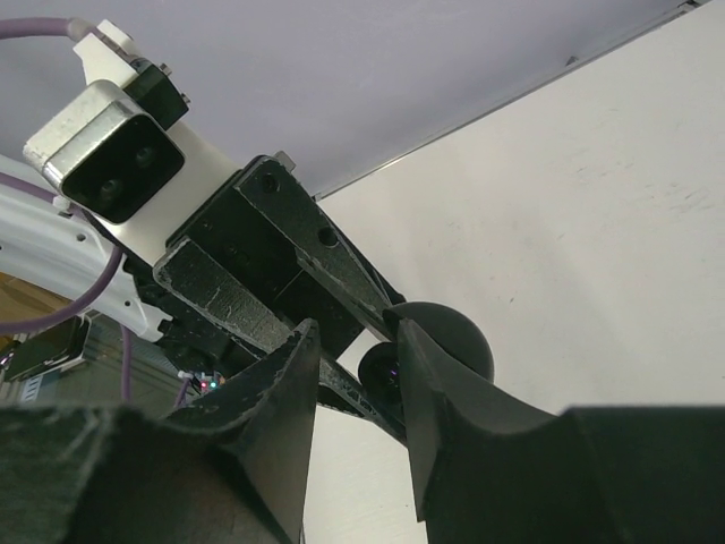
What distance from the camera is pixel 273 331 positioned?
17.9cm

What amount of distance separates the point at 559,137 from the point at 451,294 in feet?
0.823

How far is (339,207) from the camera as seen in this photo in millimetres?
654

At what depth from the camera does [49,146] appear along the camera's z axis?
5.90 inches

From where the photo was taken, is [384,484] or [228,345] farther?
[228,345]

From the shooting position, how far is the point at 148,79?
0.547 ft

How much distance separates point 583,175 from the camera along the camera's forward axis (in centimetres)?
50.5

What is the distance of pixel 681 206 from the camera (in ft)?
1.432

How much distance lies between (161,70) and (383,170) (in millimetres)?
507

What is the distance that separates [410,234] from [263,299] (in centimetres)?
38.2

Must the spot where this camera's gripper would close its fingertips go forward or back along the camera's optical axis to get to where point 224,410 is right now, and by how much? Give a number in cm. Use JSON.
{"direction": "back", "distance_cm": 7.6}

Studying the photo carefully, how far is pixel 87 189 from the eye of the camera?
0.522ft

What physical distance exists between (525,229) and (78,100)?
1.464 feet

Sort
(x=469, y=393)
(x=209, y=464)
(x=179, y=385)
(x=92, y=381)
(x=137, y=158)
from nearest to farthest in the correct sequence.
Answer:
(x=209, y=464) → (x=469, y=393) → (x=137, y=158) → (x=179, y=385) → (x=92, y=381)

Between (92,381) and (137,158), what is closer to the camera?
(137,158)

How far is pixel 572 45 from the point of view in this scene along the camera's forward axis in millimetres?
673

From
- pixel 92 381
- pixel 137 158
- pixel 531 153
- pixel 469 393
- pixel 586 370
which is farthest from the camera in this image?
pixel 92 381

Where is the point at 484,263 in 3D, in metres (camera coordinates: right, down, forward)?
(0.135, -0.013, 0.496)

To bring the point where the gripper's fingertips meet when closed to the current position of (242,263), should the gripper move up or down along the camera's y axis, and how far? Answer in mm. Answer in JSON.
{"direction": "up", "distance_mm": 23}

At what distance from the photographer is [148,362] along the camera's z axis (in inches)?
25.27

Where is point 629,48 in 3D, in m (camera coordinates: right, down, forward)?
(0.356, -0.305, 0.586)

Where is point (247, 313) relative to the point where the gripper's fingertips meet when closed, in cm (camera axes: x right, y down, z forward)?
(-4.6, -0.2, 3.0)

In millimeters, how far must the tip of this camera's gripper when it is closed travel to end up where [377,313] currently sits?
26

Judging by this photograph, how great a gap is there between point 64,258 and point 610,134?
58.8cm

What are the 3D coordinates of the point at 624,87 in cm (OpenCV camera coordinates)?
(33.0, -23.7, 55.2)

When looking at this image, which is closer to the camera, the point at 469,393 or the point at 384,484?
the point at 469,393

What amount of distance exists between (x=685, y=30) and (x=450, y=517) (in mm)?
726
